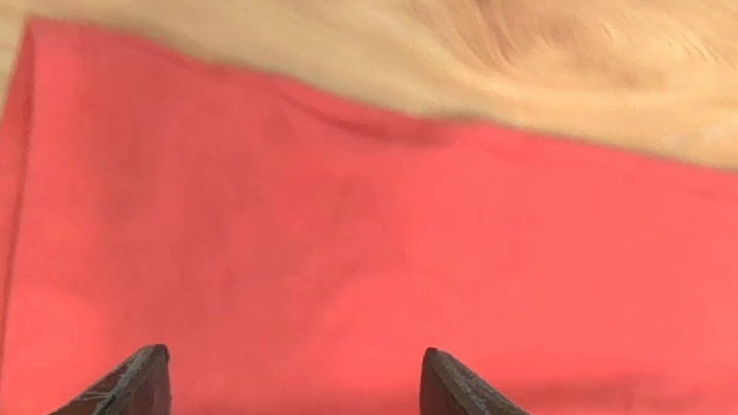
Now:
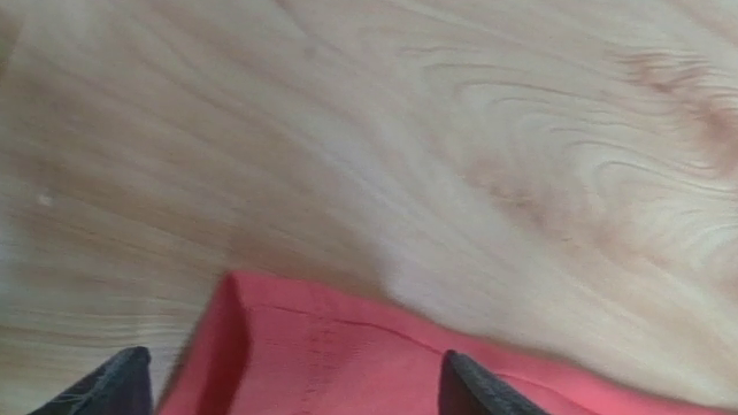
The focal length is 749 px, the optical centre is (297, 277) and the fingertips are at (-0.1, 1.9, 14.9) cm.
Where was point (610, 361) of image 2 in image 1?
[331, 73]
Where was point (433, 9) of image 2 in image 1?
out of view
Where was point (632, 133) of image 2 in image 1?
out of view
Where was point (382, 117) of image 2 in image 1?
out of view
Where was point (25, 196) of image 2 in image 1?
out of view
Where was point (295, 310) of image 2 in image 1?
[83, 41]
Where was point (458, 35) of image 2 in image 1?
out of view
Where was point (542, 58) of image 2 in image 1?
out of view
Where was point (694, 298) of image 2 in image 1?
[381, 18]
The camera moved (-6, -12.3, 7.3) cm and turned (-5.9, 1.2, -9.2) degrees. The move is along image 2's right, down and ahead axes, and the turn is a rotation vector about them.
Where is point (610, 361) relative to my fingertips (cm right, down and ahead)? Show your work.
Match in image 1: (331, 73)
Lens distortion: small
Without the rotation = (331, 73) rotated by (5.9, -1.2, 9.2) degrees = (356, -5)
Parallax in y = -5 - 361 = -366 px
Pixels from centre = -5 - 277 = -282 px
Depth = (focal length × move down - pixels from centre × move ahead) / parallax = (749 × (-12.3) - (-282) × 7.3) / (-366) = (-9212.7 - (-2058.6)) / (-366) = -7154.1 / (-366) = 19.5 cm
Right of the camera = (x - centre x) × depth / focal length = (610 - 297) × 19.5 / 749 = 8.1 cm
Down from the camera = (y - centre y) × depth / focal length = (361 - 277) × 19.5 / 749 = 2.2 cm
From the fingertips = (right, down, depth) - fingertips = (8.1, 2.2, 19.5) - (-0.1, 1.9, 14.9) = (8.2, 0.3, 4.6) cm
Between the fingers? no
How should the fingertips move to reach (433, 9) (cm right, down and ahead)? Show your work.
Match in image 1: out of view, so can't triangulate
Depth ≈ 15.2 cm
Right of the camera = (x - centre x) × depth / focal length = (433 - 297) × 15.2 / 749 = 2.8 cm
Down from the camera = (y - centre y) × depth / focal length = (9 - 277) × 15.2 / 749 = -5.4 cm
From the fingertips = (right, down, depth) - fingertips = (2.8, -5.4, 15.2) - (-0.1, 1.9, 14.9) = (2.9, -7.3, 0.3) cm
Between the fingers? no
